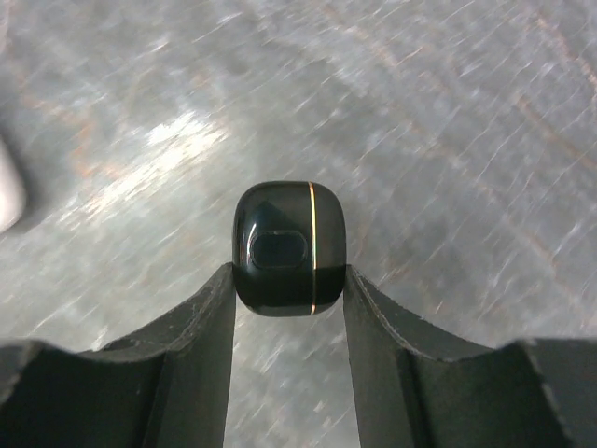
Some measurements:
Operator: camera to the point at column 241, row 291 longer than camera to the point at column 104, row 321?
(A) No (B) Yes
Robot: A
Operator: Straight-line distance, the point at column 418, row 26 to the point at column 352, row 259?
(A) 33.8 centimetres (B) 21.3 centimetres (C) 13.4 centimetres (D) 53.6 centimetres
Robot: C
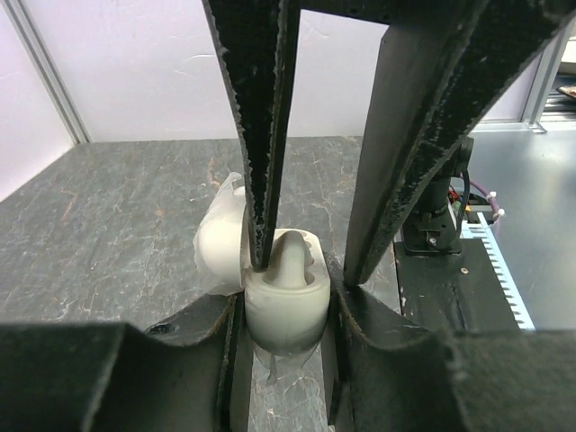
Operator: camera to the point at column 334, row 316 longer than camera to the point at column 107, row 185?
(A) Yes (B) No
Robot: B
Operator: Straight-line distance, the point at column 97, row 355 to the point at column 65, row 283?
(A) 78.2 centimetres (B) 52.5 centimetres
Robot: B
